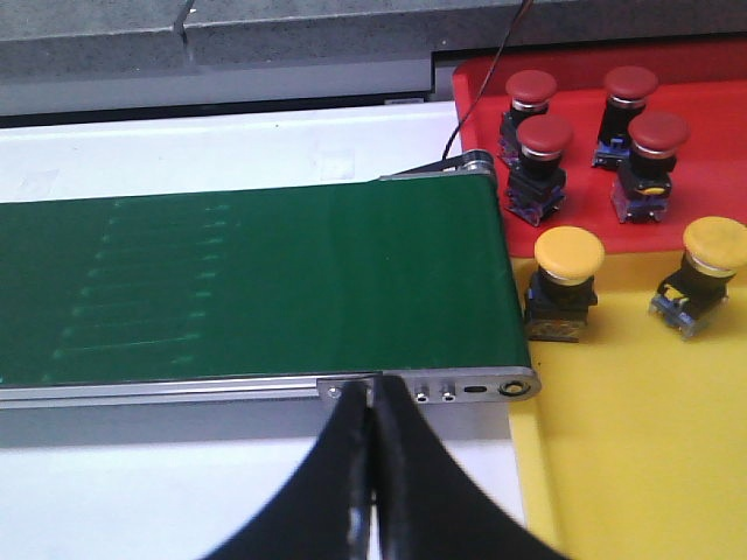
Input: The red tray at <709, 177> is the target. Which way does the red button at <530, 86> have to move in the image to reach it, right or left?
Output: right
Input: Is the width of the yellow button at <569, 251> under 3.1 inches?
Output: yes
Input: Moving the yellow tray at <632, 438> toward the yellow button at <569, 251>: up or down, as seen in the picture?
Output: up
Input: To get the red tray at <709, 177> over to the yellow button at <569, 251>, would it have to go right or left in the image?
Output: left
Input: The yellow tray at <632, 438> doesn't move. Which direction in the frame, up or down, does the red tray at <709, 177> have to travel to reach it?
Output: down
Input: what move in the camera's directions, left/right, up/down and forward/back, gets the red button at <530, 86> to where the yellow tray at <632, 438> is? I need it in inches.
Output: right by 1.1 inches; down by 9.1 inches; back by 4.1 inches
